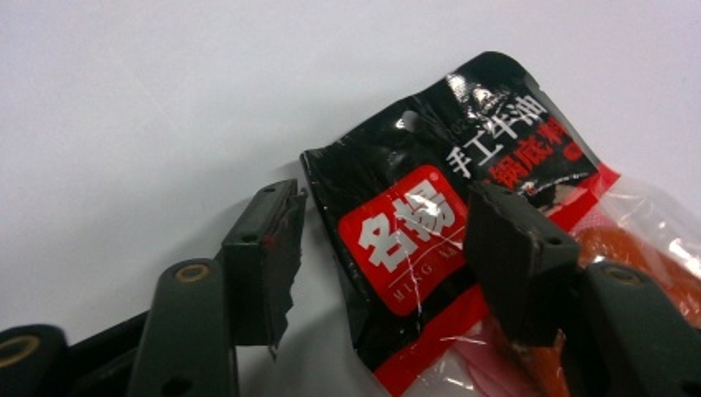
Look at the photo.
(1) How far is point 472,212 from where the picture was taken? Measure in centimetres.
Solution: 8
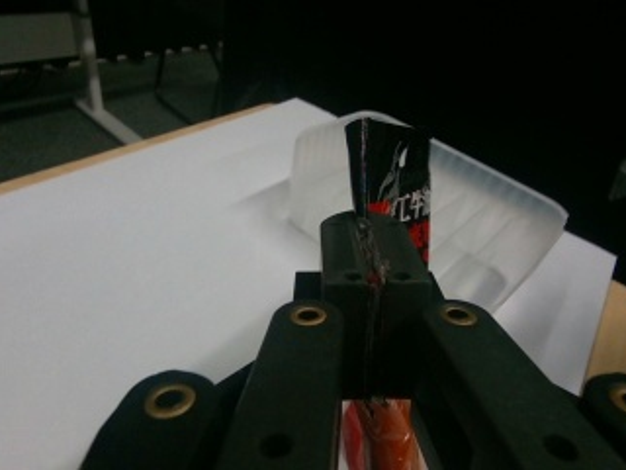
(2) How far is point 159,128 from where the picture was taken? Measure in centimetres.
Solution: 184
